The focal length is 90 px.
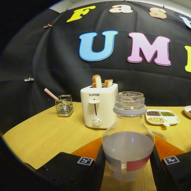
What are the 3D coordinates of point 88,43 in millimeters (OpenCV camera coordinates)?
(-92, -441, 622)

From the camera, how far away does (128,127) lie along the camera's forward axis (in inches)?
3.37

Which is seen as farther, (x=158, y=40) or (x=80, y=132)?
(x=158, y=40)

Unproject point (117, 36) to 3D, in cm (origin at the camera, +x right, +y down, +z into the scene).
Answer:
(11.1, -50.9, 56.2)

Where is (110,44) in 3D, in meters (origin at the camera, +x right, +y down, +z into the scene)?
(0.077, -0.418, 0.584)

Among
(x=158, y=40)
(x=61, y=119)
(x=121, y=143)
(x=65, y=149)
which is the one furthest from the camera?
(x=158, y=40)

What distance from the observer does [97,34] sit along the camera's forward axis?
1.947 ft

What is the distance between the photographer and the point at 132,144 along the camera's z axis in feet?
0.249

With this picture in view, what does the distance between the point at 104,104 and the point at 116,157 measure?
0.678 feet

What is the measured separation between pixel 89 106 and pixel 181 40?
3.047 ft

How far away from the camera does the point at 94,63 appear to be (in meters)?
0.636

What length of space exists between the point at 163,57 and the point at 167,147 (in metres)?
0.708

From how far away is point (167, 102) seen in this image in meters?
0.554

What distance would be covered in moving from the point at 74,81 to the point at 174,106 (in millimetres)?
814

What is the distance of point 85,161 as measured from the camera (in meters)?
0.069

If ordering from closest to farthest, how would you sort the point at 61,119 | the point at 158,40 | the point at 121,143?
the point at 121,143, the point at 61,119, the point at 158,40

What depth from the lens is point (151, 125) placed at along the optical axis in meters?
0.295

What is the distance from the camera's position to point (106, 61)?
0.615m

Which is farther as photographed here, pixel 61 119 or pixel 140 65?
pixel 140 65

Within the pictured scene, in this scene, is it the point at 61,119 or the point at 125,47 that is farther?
the point at 125,47

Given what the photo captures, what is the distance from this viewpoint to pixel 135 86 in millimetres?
596

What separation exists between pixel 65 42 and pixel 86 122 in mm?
745

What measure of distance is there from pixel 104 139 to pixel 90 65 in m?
0.626
